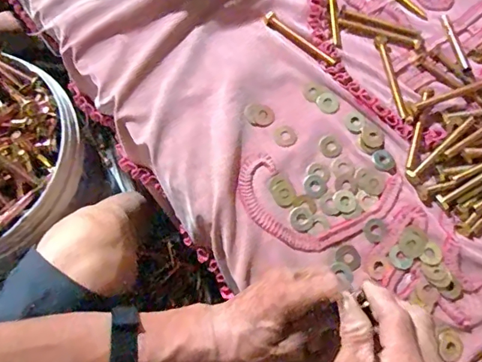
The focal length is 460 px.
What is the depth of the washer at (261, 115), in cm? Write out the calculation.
Opposite edges: (243, 115), (274, 115)
True size ~ 3.6 cm
Size in pixels = 274 - 243 = 31 px
Depth = focal length * true size / size in pixels = 460 * 3.6 / 31 = 53.4 cm
